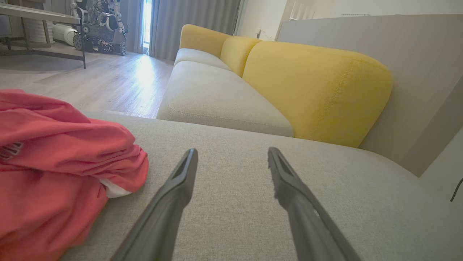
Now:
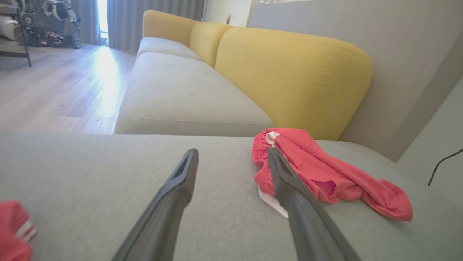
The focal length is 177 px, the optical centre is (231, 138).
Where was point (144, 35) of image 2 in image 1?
[181, 46]
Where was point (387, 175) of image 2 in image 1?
[396, 178]
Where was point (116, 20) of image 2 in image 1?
[158, 32]
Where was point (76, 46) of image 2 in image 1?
[122, 53]
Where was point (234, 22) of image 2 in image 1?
[264, 37]
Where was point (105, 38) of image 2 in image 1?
[147, 48]
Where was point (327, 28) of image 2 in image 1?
[352, 43]
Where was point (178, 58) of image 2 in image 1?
[210, 67]
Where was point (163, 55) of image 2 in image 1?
[197, 64]
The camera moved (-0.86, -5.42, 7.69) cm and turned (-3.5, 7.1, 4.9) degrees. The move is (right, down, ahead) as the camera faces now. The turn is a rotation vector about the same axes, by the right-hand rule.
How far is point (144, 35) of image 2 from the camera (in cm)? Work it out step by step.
In image 1: (181, 46)
Lens distortion: small
With the camera's turn undone = (181, 46) rotated by (3.5, -7.1, -4.9) degrees = (145, 33)
Disparity in y = 33 - 35 = -2 px, too small to triangulate
Depth by eye ~ 236.2 cm
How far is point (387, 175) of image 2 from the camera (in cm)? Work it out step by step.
In image 1: (396, 178)
Lens distortion: too large to triangulate
Depth by eye ~ 45.0 cm
